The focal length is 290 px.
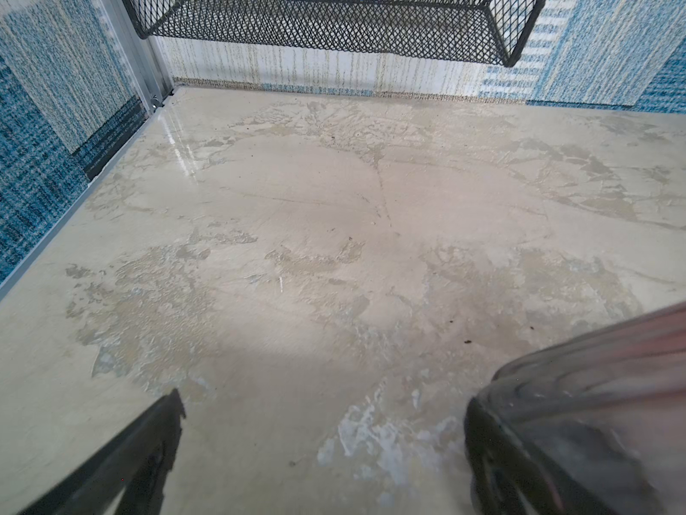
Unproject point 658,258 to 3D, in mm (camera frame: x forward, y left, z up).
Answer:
(231, -233, 0)

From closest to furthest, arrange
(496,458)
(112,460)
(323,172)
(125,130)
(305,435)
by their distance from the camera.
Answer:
(112,460), (496,458), (305,435), (323,172), (125,130)

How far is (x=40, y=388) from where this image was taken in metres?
0.15

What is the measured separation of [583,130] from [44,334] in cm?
51.2

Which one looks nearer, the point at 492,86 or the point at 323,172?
the point at 323,172

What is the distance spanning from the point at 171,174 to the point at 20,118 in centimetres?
13.9

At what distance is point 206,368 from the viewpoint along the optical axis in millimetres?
164

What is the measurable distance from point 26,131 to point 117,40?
0.16 meters

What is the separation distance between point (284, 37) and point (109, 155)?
25.3 cm

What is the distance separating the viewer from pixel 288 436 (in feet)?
0.49

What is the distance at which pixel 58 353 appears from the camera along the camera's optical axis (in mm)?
162

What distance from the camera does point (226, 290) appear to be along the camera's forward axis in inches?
7.58

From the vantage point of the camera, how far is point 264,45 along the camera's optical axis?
352 millimetres

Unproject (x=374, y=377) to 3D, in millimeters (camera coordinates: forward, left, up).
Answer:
(168, -17, -64)

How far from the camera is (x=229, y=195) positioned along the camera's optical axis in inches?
9.65

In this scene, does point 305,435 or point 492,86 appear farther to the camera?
point 492,86

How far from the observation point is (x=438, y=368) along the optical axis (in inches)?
6.80

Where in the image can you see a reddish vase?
[640,378]
